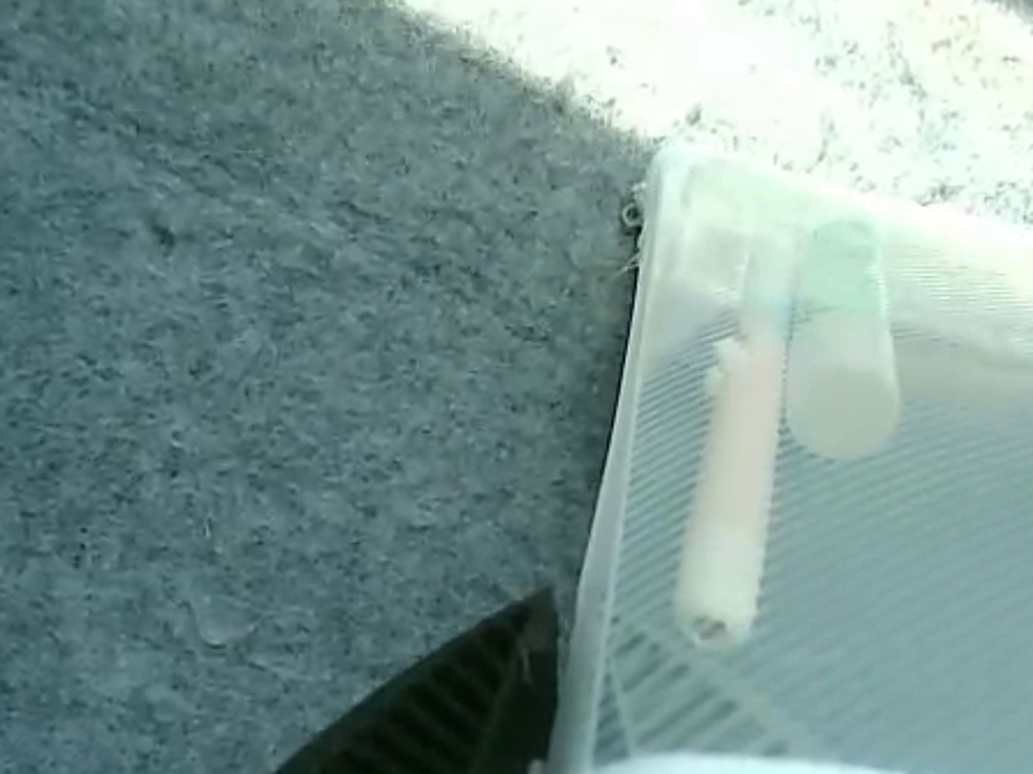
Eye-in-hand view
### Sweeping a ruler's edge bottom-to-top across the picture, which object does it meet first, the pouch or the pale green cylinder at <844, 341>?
the pouch

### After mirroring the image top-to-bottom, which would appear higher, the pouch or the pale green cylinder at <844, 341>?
the pouch

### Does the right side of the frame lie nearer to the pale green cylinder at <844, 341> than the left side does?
yes

